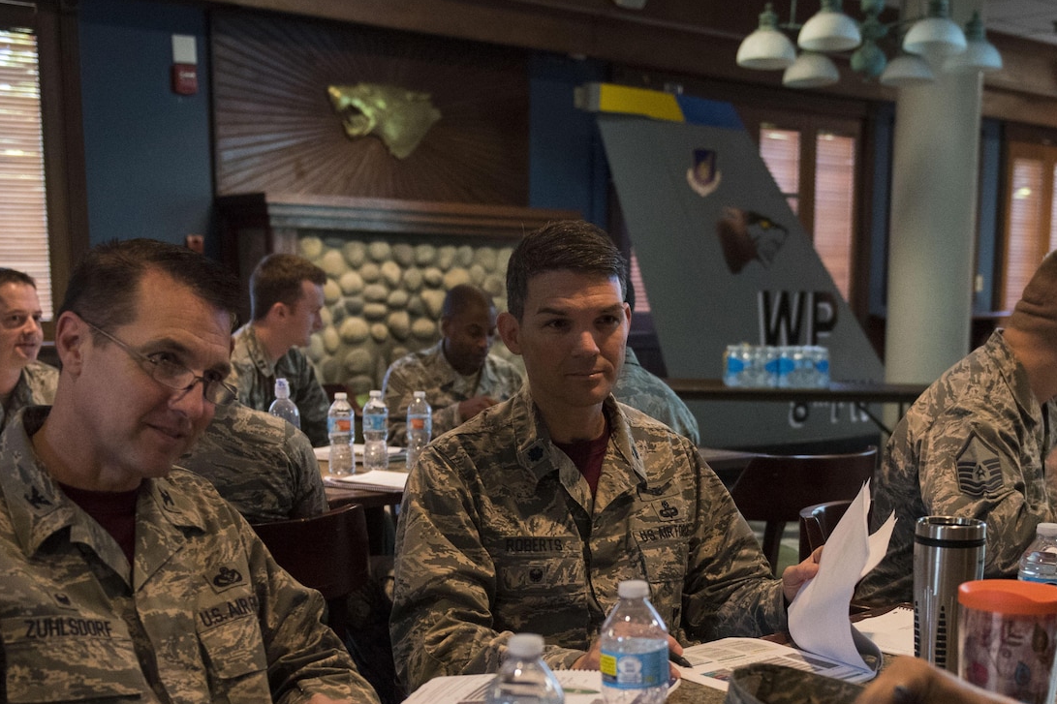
camera-to-stainless steel travel mug near <941, 581> distance ... 6.5 ft
the airman wearing eyeglasses near <75, 589> depth from viewpoint ... 5.9 ft
less depth (pixel <27, 593> vs pixel <570, 318>) ... pixel <27, 593>
distance the airman wearing eyeglasses near <75, 589> to the stainless steel travel mug near <941, 581> ... 3.0 ft
